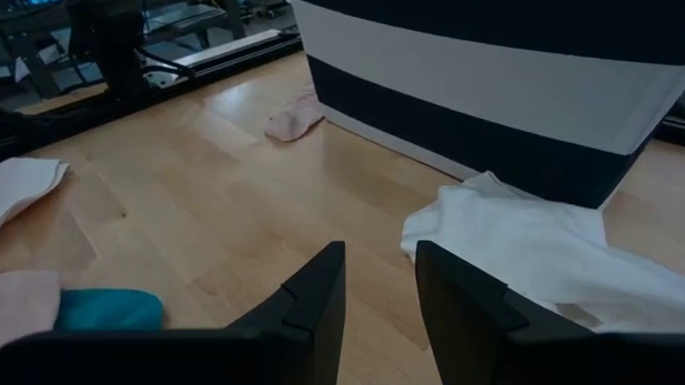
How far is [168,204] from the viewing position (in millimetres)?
392

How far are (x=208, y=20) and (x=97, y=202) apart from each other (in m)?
2.433

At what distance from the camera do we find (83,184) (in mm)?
433

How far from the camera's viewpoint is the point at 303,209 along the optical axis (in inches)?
14.58

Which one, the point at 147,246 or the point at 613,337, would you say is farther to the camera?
the point at 147,246

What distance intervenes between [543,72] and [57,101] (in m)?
0.703

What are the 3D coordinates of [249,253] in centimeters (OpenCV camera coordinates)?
(-8.5, 5.5, 32.9)

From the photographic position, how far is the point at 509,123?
0.287 metres

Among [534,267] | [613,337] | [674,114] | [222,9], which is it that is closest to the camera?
[613,337]

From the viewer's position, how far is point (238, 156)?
0.454 meters

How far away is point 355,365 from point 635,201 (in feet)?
1.017

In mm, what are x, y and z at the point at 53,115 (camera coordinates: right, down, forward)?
(-426, -113, 531)

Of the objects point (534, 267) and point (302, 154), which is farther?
point (302, 154)

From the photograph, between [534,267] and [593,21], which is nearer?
[593,21]

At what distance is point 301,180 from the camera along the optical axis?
16.03 inches

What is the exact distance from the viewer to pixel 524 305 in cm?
6.6

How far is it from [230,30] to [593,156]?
2703 millimetres

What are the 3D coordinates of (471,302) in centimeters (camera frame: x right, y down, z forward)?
(2.4, 2.1, 6.8)

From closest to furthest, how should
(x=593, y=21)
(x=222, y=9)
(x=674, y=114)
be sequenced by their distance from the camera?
(x=593, y=21) < (x=674, y=114) < (x=222, y=9)

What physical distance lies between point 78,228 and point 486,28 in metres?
0.423

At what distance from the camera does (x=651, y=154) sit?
0.395 m

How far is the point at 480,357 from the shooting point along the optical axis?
2.59 inches

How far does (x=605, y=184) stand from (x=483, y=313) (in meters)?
0.270
